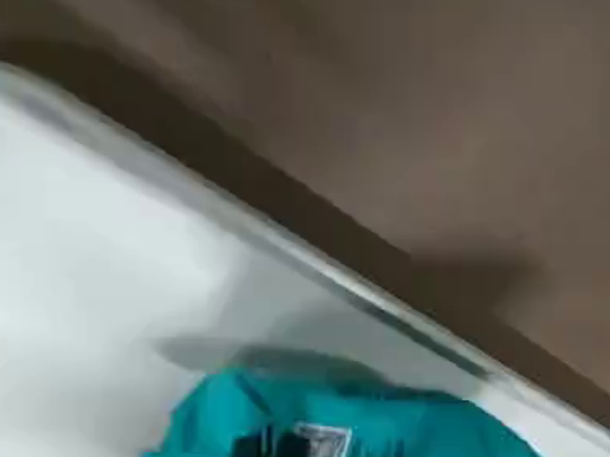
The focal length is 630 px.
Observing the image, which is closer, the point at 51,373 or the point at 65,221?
the point at 65,221

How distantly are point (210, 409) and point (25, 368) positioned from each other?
61 millimetres

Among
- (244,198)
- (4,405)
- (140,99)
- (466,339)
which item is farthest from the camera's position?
(466,339)

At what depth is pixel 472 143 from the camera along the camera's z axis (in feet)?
0.57

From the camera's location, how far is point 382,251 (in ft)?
0.61

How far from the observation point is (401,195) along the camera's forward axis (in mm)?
177

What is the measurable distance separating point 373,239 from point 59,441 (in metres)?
0.12

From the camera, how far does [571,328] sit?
22.5cm

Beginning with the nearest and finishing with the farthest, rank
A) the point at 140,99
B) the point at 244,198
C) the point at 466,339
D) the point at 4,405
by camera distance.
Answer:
the point at 140,99 → the point at 244,198 → the point at 4,405 → the point at 466,339

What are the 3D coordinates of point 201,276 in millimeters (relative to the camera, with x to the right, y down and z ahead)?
(-29, 14, 178)

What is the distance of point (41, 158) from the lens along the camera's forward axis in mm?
149

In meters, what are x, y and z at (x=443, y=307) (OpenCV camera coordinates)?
(0.046, 0.026, 0.206)

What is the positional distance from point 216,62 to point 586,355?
17.9 centimetres

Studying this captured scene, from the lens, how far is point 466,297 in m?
0.21

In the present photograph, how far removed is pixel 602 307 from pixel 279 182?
13.2cm

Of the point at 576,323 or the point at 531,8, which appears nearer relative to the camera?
the point at 531,8

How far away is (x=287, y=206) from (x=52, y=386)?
0.299 ft

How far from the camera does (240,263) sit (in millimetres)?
178

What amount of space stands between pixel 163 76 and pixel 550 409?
0.645 feet

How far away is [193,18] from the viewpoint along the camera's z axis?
140 millimetres

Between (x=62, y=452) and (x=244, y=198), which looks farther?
(x=62, y=452)

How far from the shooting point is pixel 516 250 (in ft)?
0.65

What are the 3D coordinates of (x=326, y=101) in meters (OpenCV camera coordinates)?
(0.005, -0.031, 0.157)
